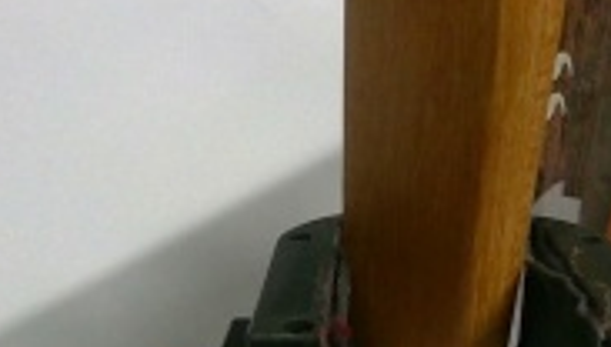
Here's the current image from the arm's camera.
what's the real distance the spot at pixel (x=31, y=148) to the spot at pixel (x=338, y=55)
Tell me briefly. Somewhere around 15.1 cm.
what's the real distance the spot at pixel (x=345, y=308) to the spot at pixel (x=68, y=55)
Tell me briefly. Somewhere around 23.7 cm.
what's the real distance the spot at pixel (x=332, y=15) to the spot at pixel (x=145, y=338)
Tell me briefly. Somewhere around 21.6 cm.
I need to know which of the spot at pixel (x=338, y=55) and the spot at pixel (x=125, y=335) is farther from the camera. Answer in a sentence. The spot at pixel (x=338, y=55) lies farther out.
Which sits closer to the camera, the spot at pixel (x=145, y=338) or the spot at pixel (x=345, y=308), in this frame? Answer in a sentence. The nearer one is the spot at pixel (x=345, y=308).
